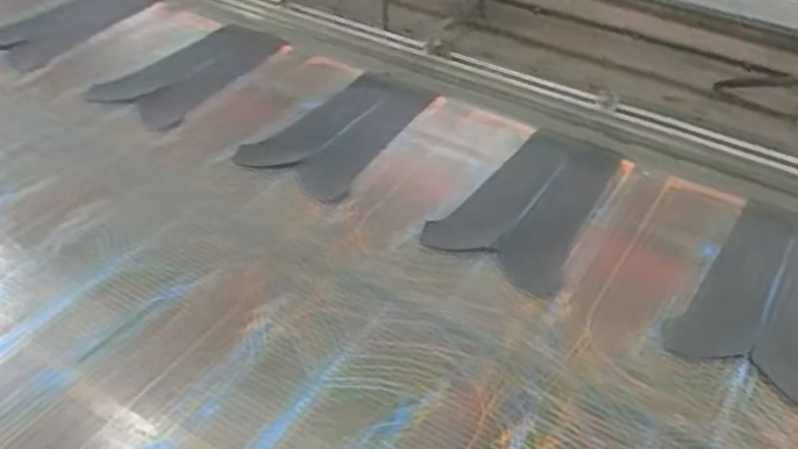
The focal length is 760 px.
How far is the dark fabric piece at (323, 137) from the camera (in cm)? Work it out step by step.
Opposite edges: (234, 161), (436, 94)
Actual span ≈ 38.8 cm
Apparent span = sqrt((436 - 234)^2 + (161 - 94)^2) = 213 px
Distance = focal length * actual span / apparent span = 760 * 38.8 / 213 = 138.4 cm
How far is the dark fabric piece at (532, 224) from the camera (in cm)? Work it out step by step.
Opposite edges: (583, 142), (513, 283)
Actual span ≈ 26.0 cm
Apparent span = sqrt((583 - 513)^2 + (283 - 142)^2) = 157 px
Distance = focal length * actual span / apparent span = 760 * 26.0 / 157 = 125.9 cm
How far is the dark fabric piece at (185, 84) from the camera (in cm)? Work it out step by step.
Opposite edges: (85, 97), (286, 42)
Actual span ≈ 42.8 cm
Apparent span = sqrt((286 - 85)^2 + (97 - 42)^2) = 208 px
Distance = focal length * actual span / apparent span = 760 * 42.8 / 208 = 156.4 cm
